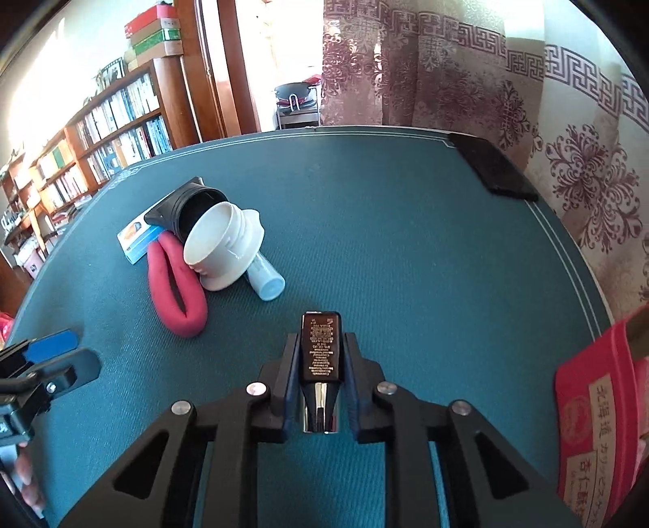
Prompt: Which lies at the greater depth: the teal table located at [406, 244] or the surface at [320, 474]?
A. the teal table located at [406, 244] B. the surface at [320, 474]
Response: A.

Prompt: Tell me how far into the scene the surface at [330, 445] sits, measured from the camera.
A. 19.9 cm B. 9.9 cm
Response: B.

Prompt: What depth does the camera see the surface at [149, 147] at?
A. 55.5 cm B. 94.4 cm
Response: B.

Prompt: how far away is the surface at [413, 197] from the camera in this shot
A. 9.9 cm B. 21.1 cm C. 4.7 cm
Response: B.

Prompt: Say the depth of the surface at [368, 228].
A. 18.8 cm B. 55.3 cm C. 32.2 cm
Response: A.

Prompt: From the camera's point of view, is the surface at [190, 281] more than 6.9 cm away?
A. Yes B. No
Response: A.

